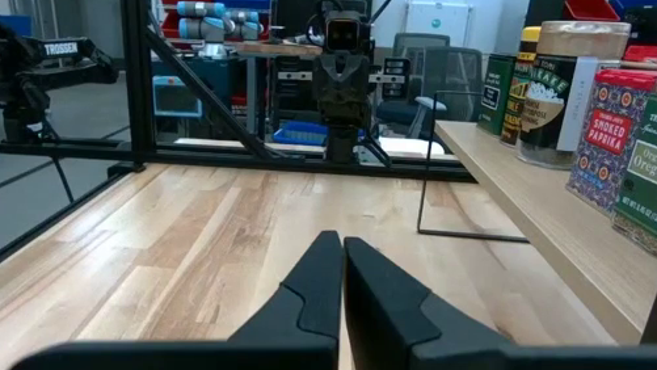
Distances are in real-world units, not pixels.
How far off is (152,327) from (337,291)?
333 millimetres

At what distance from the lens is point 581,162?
292mm

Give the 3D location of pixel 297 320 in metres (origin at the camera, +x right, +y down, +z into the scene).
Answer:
(-0.005, 0.020, 0.063)

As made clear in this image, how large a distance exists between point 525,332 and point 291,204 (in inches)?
13.61

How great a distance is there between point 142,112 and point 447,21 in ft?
14.222

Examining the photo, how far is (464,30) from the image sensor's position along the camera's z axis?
14.677 ft

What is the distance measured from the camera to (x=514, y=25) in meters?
4.432

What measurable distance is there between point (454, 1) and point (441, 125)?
4455 millimetres

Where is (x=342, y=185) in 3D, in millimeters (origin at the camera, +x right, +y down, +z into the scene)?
(23, 1, 712)

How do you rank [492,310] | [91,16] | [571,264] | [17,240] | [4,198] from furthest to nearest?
[91,16]
[4,198]
[17,240]
[492,310]
[571,264]

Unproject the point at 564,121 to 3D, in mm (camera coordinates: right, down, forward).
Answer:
(179, -49, 334)

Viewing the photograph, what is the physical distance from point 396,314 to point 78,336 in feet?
1.177

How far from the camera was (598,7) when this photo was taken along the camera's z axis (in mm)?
3900

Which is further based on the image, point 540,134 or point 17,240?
point 17,240

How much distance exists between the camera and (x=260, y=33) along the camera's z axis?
311.2 centimetres

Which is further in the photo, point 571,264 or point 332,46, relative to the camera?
point 332,46

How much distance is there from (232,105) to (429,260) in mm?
2628

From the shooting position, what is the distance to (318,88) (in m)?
0.569

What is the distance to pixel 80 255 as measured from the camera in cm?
44.9

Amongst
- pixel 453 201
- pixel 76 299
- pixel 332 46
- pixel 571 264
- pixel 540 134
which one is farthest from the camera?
pixel 453 201

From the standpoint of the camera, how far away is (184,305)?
384 mm

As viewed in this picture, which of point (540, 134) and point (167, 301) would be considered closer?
point (540, 134)

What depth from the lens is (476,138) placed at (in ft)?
1.442
